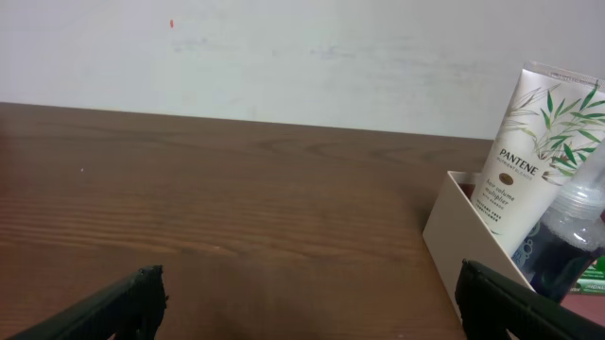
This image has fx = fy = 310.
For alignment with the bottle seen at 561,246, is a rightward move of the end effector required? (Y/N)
Y.

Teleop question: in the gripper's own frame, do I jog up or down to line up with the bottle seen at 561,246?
Down.

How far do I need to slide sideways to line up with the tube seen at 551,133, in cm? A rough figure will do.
Right 18 centimetres.

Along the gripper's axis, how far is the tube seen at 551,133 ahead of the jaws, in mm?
Approximately 136 millimetres.

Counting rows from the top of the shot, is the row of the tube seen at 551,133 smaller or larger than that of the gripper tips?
Smaller.

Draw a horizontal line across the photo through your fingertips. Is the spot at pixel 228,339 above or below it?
Below.

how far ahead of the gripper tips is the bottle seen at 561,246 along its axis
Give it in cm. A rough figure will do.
Approximately 12 centimetres.

